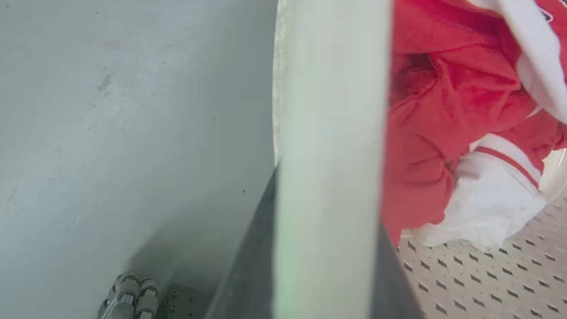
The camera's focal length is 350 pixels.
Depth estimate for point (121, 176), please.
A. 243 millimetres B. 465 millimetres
A
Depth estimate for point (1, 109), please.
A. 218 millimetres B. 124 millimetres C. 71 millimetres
A
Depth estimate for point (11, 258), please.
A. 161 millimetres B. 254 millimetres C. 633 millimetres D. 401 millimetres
B
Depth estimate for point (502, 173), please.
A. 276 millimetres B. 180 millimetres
B
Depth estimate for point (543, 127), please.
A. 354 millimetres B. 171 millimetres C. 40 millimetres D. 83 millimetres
B
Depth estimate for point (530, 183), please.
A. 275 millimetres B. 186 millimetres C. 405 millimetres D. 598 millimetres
B
